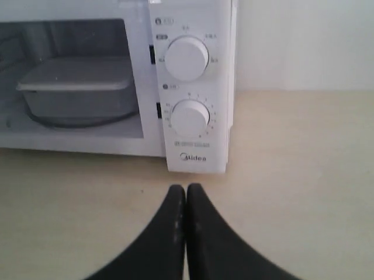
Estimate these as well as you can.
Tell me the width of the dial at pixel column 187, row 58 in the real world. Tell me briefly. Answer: Best guess: 44 mm.
